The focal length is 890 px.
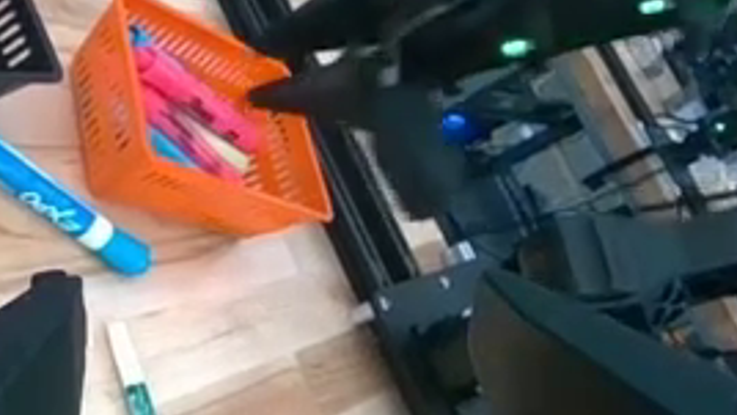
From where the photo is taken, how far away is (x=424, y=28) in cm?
40.5

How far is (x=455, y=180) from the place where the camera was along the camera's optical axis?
1.308ft

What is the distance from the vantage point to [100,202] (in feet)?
1.467

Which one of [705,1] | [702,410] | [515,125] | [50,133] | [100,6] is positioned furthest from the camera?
[515,125]

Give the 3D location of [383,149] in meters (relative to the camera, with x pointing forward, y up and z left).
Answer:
(0.391, 0.025, -0.005)

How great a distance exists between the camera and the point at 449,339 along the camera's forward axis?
60.6cm

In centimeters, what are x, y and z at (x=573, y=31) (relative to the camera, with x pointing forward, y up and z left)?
(40.9, 7.8, -8.8)

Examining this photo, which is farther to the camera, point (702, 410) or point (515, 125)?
point (515, 125)

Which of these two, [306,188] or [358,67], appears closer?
[358,67]

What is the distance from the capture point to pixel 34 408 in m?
0.080

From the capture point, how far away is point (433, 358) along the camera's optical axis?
1.999 ft

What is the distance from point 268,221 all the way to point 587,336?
16.83 inches

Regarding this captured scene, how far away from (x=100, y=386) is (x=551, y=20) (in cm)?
25.8

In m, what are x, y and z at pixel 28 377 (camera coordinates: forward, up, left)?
(0.077, -0.016, 0.031)

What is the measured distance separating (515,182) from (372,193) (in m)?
2.415

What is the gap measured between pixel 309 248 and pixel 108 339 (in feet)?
0.707

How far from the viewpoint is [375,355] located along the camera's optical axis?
609 mm

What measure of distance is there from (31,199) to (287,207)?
0.148m

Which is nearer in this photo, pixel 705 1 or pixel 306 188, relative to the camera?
pixel 705 1

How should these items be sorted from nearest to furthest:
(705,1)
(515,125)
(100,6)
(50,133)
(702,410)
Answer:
(702,410), (705,1), (50,133), (100,6), (515,125)

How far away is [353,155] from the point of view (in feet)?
2.231

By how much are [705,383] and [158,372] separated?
0.376 metres

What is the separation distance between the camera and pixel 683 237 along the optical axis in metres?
0.564
